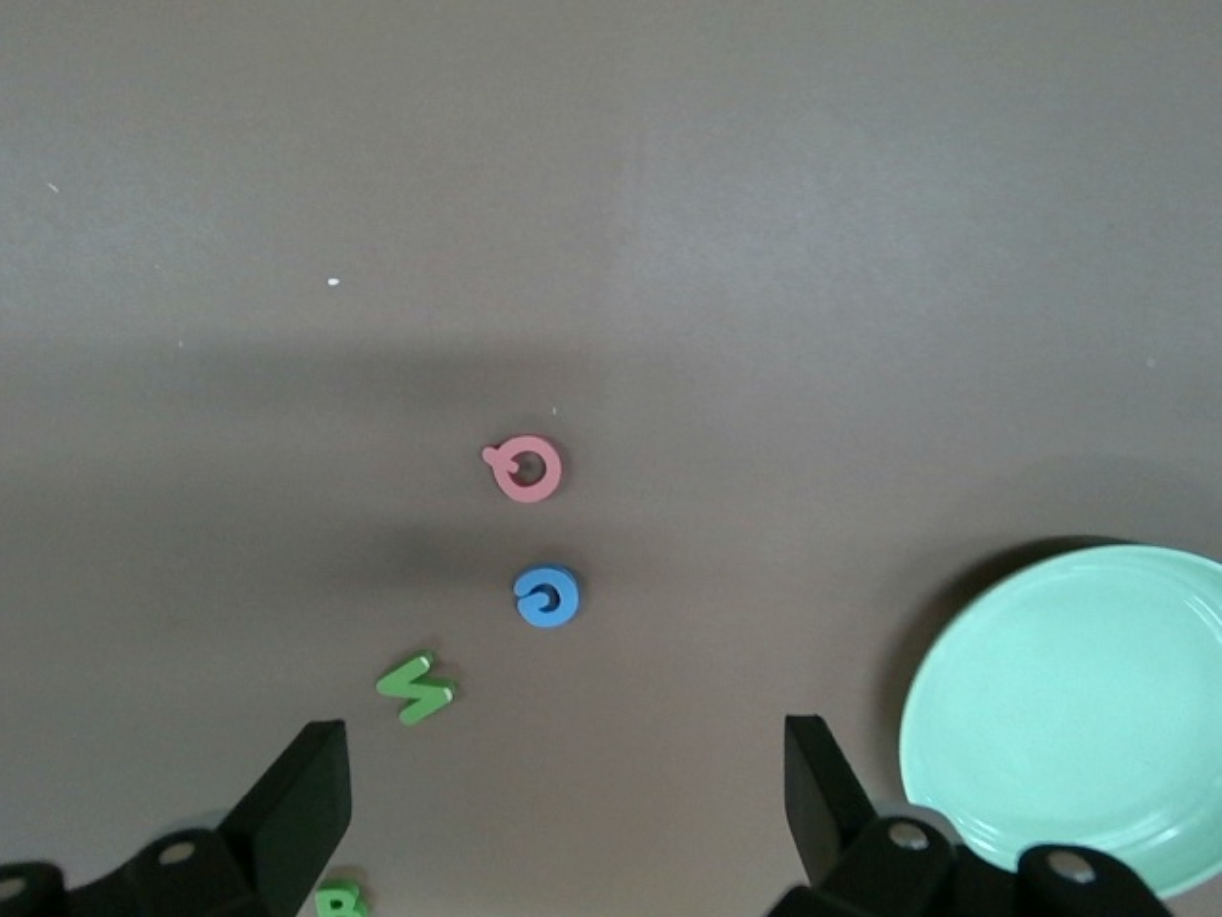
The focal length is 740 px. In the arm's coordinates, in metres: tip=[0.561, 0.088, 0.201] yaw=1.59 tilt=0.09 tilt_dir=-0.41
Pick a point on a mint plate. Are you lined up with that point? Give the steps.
Mint plate: at (1070, 715)
Going straight down, the gripper lands at: (603, 502)
Error right in the image ~ 0.241 m
Error up in the image ~ -0.117 m
Image right, in the arm's axes = (cos(yaw), sin(yaw)) = (cos(1.59), sin(1.59)) = (-0.019, 1.000)
Image up, in the arm's axes = (-sin(yaw), cos(yaw)) = (-1.000, -0.019)
Move = error right * image right + error up * image up = 0.241 * (-0.019, 1.000) + (-0.117) * (-1.000, -0.019) = (0.112, 0.243) m
New position = tip + move = (0.561, 0.088) + (0.112, 0.243) = (0.673, 0.331) m
Distance to move = sqrt(0.112**2 + 0.243**2) = 0.268 m
Lined up (within 0.02 m)? 0.268 >= 0.02, so no
